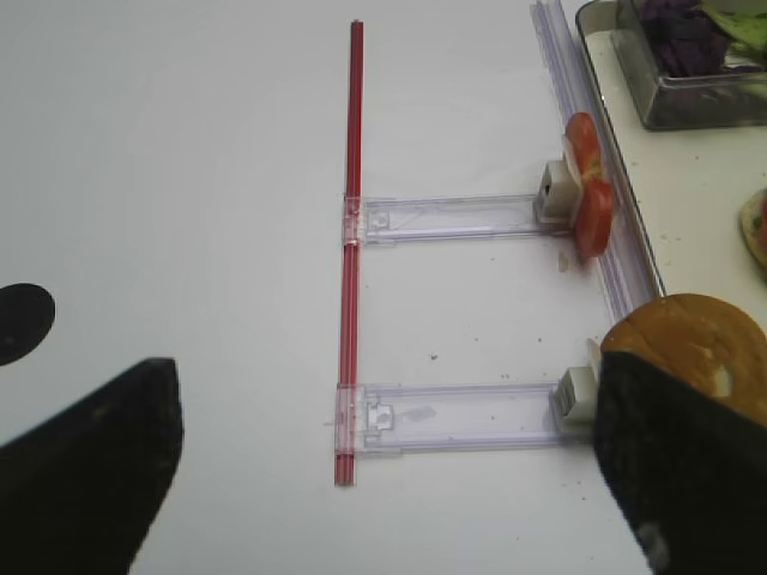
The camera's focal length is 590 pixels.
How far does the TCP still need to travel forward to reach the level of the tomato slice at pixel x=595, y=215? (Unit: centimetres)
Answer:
Roughly 22.0 cm ahead of the tips.
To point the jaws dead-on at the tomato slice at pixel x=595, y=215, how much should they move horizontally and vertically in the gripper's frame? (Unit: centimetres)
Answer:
Move 12.2 cm to the right and 2.9 cm down.
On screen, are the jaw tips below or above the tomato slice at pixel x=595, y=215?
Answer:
The jaw tips appear below the tomato slice at pixel x=595, y=215 in the photo.
